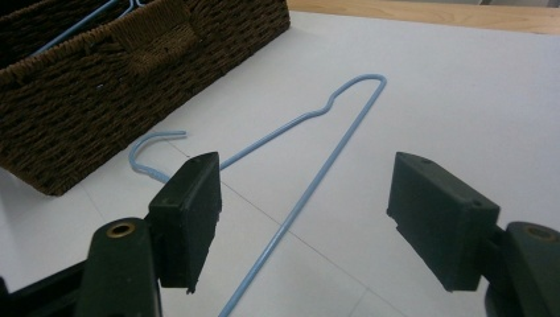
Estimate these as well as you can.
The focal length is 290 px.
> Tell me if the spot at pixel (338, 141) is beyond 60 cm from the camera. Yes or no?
no
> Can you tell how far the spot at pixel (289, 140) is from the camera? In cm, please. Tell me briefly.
About 26.4 cm from the camera.
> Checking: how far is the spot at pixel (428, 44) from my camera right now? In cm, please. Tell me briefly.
It's roughly 30.8 cm from the lens.
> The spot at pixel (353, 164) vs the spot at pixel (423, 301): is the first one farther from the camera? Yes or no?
yes
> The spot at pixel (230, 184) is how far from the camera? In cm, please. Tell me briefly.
Roughly 24.6 cm.
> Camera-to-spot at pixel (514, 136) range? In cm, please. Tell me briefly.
About 20.6 cm from the camera.
